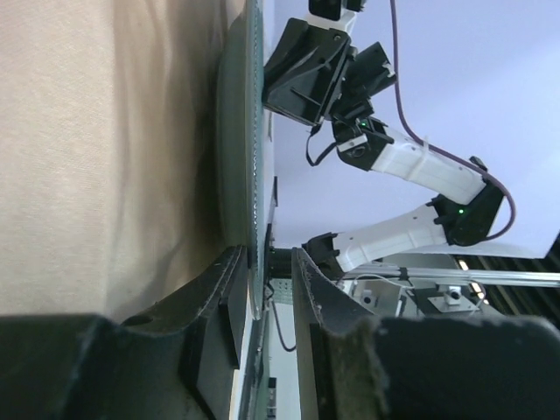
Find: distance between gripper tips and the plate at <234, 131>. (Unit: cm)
The gap from the gripper tips to the plate at <234, 131> is around 5.8 centimetres.

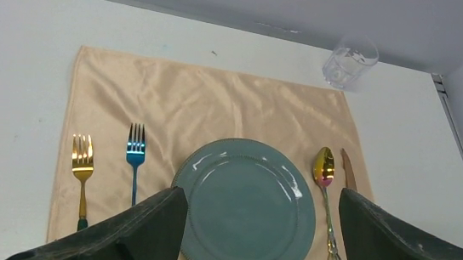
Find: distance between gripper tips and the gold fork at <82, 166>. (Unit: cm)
The gap from the gripper tips to the gold fork at <82, 166> is around 37.1 centimetres.

